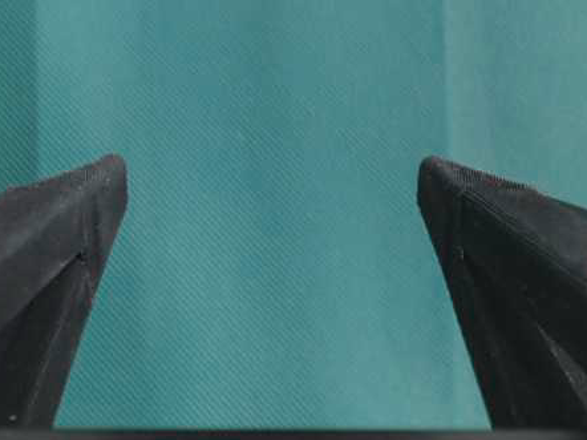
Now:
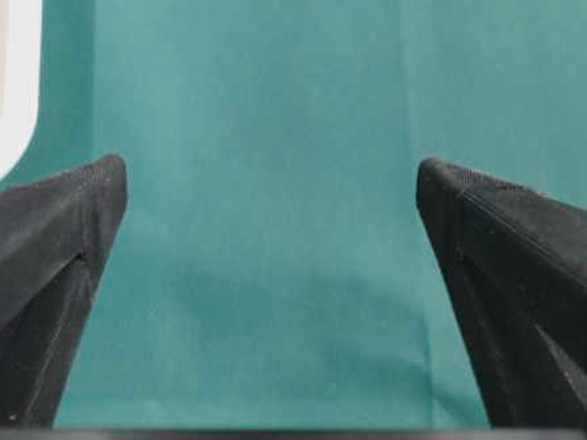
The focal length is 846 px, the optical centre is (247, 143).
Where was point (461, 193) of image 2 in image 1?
on the gripper
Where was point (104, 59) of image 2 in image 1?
[52, 152]
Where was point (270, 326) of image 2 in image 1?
out of view
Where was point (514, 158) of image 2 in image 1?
hidden
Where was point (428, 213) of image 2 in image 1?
on the gripper
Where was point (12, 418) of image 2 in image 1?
on the gripper
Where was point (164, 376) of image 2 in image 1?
out of view
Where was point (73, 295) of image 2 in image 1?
on the gripper
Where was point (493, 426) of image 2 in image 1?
on the gripper
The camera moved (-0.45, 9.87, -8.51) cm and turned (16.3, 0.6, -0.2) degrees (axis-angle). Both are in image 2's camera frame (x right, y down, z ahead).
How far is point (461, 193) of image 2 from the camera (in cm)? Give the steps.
Match in image 1: it moves with the camera, so can't triangulate
Estimated depth: about 13.8 cm
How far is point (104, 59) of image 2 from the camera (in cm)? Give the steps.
Match in image 1: (52, 152)
Lens distortion: small
With the camera's turn undone = (52, 152) rotated by (-16.3, -0.6, 0.2) degrees = (33, 400)
Parallax in y = 400 - 59 = 341 px
Pixels from centre = 400 - 143 = 257 px
Depth = (focal length * move down - pixels from centre * move ahead) / parallax = (846 * 9.87 - 257 * (-8.51)) / 341 = (8350.02 - (-2187.07)) / 341 = 10537.09 / 341 = 30.9 cm
